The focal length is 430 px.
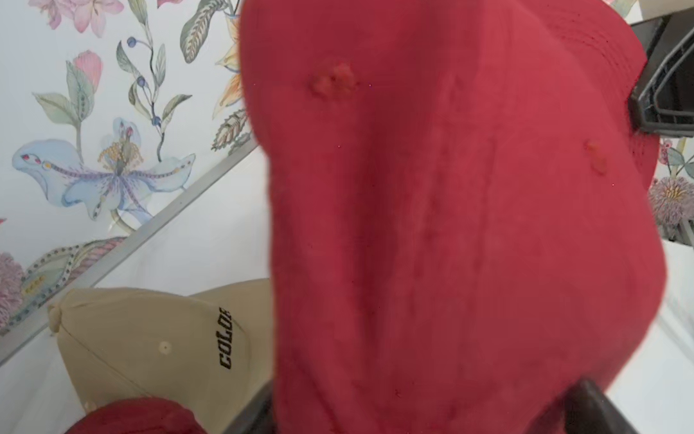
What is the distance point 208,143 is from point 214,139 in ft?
0.05

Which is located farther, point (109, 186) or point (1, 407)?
point (109, 186)

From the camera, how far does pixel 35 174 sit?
0.50 m

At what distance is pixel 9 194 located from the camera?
48.4cm

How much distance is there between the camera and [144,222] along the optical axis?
63.7cm

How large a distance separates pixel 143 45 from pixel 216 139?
20.0 cm

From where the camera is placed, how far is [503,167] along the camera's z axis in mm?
78

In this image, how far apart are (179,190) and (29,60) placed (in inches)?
10.40

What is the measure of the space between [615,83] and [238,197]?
0.55 metres

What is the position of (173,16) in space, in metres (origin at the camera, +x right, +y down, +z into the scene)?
(-0.219, -0.246, 0.588)

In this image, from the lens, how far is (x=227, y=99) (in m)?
0.73

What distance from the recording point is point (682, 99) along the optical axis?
19.7cm

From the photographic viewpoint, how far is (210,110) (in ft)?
2.32

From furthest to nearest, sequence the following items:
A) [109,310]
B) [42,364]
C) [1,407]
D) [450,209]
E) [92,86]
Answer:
[92,86] > [42,364] > [1,407] > [109,310] > [450,209]

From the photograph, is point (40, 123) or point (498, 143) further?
point (40, 123)

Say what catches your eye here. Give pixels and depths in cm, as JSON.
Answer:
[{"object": "crown", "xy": [453, 182], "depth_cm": 7.5}]

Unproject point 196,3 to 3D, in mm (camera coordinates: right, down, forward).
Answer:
(-201, -276, 612)

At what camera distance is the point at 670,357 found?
45.2 cm
